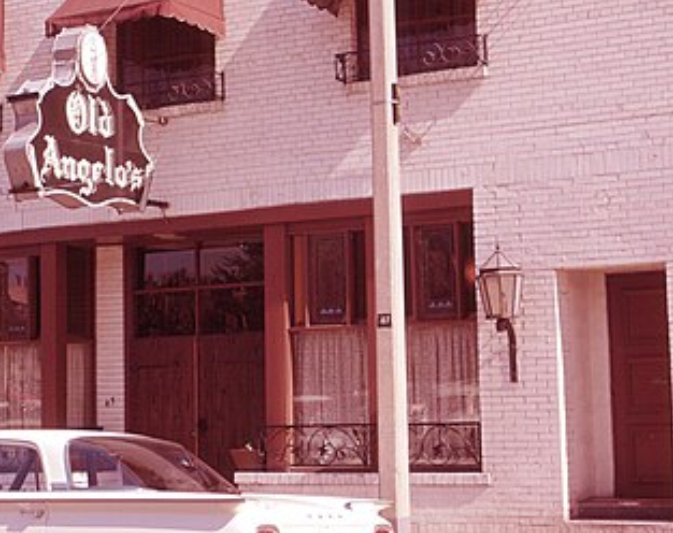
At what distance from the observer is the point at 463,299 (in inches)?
696

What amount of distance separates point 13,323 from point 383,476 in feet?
27.5

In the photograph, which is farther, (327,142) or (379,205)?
(327,142)

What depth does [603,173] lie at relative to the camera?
16.8 metres

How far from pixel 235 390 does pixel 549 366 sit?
3.97 metres

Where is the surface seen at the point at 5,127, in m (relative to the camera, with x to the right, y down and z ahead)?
(-3.95, -1.65, 20.45)

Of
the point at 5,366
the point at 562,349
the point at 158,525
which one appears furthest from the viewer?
the point at 5,366

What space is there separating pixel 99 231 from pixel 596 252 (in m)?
6.10

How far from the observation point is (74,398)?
66.9 feet

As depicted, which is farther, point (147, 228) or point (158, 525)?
point (147, 228)

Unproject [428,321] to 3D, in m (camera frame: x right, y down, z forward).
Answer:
(0.96, 0.56, 17.83)

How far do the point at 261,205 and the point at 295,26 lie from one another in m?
1.98

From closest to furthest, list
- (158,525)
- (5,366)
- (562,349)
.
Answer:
(158,525) < (562,349) < (5,366)

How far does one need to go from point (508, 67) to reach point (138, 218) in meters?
4.73

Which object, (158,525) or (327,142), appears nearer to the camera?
(158,525)

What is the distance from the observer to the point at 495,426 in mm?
17221

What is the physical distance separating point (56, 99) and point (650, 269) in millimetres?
6172

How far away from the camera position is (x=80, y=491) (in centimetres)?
1245

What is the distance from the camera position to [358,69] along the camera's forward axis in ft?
59.6

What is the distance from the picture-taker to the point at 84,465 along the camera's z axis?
41.6 feet

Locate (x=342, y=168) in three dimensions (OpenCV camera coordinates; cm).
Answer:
(7, -104, 1819)

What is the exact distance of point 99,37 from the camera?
58.2 feet

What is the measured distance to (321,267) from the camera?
18.6 m
